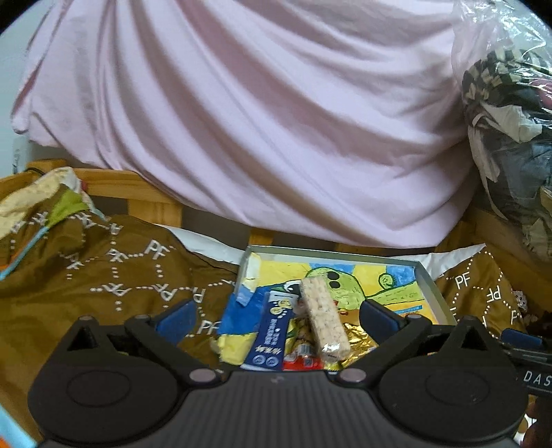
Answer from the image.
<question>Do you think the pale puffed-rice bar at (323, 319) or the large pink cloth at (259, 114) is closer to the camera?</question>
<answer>pale puffed-rice bar</answer>
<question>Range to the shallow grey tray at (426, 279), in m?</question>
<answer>0.431</answer>
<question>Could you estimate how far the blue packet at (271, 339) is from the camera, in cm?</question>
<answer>29.5</answer>
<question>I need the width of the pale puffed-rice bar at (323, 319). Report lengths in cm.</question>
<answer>3.8</answer>
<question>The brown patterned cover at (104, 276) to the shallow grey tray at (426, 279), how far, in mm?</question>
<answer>549</answer>
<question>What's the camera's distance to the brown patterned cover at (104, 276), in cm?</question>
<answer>29.4</answer>
